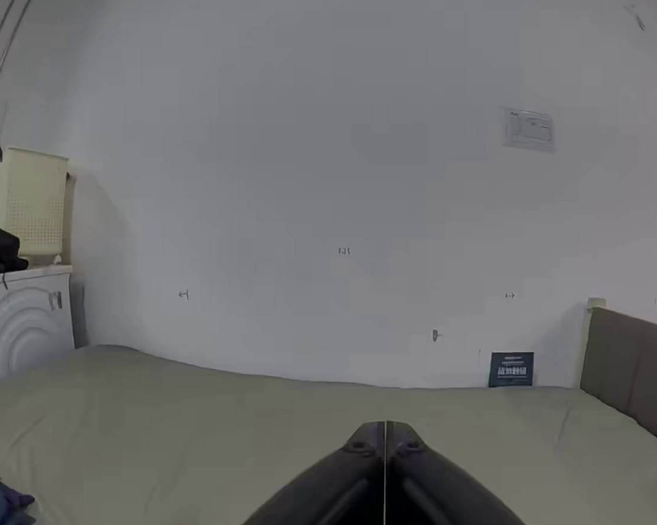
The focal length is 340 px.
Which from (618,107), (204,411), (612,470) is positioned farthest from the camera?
(618,107)

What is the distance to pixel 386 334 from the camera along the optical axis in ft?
3.777

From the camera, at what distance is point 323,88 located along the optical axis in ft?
3.813

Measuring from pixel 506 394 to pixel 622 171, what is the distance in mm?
1028

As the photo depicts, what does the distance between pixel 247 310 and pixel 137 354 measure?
0.542m

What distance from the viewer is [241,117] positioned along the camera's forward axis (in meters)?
1.213

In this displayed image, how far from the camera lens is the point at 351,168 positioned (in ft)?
3.796

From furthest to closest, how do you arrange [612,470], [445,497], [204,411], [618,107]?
1. [618,107]
2. [204,411]
3. [612,470]
4. [445,497]

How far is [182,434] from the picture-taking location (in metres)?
0.708

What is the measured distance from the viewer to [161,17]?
126.3 centimetres

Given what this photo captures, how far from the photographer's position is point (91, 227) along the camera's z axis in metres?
1.362

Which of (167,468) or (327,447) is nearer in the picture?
(167,468)

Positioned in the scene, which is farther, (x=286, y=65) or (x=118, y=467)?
(x=286, y=65)

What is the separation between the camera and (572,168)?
1027mm

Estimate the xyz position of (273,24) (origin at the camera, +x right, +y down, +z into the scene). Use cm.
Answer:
(-26.8, -98.1, 117.9)

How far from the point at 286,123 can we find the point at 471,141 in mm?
678

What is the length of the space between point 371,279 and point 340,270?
0.366 ft

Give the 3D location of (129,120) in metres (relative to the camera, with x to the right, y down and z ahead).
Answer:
(-0.924, -0.639, 1.306)

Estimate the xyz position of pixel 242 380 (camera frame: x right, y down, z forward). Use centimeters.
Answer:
(-30.5, 39.8, 109.8)

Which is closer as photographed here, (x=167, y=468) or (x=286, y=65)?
(x=167, y=468)

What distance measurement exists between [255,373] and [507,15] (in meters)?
1.782

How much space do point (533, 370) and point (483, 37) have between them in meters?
1.338

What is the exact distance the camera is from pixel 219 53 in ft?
4.003
